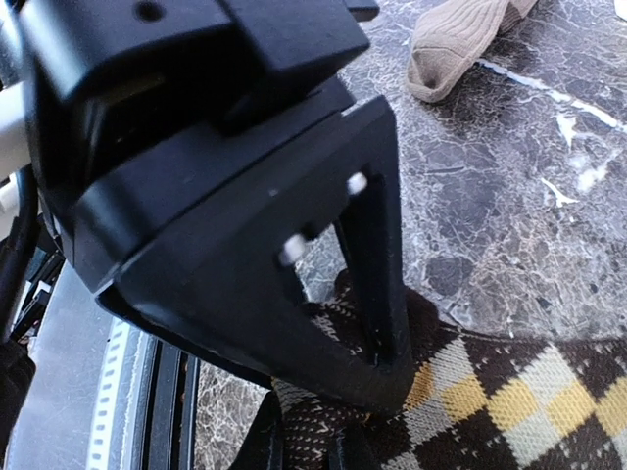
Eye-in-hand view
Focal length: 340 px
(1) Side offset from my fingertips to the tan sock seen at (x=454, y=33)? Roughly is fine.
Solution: Lining my fingers up with the tan sock seen at (x=454, y=33) takes a sideways move of 74 mm to the right.
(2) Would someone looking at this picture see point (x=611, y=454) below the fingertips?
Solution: Yes.
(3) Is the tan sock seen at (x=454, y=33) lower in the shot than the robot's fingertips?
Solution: No.
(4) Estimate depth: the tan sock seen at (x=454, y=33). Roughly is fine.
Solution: The tan sock seen at (x=454, y=33) is at a depth of 135 mm.
